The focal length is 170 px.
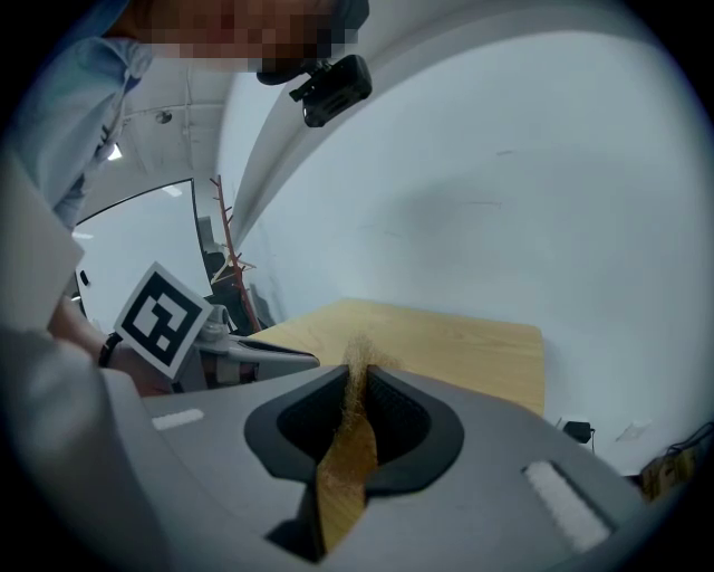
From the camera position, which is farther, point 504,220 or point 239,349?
point 504,220

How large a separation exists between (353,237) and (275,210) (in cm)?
65.9

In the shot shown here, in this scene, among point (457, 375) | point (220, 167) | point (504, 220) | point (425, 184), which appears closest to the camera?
point (457, 375)

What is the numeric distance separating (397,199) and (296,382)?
1.342 feet

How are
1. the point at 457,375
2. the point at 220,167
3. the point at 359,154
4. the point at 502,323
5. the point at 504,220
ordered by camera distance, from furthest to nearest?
1. the point at 220,167
2. the point at 359,154
3. the point at 502,323
4. the point at 504,220
5. the point at 457,375

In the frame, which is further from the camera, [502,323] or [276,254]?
[276,254]

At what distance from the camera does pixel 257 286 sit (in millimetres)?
1846

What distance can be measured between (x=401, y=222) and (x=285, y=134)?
633 mm

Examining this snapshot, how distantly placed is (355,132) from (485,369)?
60.3cm

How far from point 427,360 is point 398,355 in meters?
0.05

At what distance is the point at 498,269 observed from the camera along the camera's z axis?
0.27 m

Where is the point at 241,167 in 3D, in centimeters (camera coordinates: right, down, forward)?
(-64.7, -63.1, 71.2)

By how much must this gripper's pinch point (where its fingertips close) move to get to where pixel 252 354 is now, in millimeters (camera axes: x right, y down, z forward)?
(-85, 10, 19)

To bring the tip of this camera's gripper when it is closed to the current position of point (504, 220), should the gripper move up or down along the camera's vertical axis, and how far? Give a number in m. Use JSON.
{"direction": "up", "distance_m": 0.161}

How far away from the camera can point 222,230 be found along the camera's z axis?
2491 mm

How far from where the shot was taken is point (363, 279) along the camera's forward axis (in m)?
0.54

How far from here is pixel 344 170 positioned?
453 millimetres

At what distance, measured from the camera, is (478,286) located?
304mm

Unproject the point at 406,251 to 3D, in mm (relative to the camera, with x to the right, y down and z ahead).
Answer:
(118, -73, 404)

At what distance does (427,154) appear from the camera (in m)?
0.29

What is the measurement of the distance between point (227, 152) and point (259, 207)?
2.268ft

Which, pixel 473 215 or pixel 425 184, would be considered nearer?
pixel 473 215

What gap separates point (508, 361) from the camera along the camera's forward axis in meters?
0.19

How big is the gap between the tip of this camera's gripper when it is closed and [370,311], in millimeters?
361

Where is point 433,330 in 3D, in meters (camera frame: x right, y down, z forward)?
(0.150, 0.098, 0.316)

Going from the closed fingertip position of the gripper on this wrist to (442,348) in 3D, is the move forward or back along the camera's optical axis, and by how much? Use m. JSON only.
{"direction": "forward", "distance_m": 0.153}

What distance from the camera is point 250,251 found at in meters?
1.63
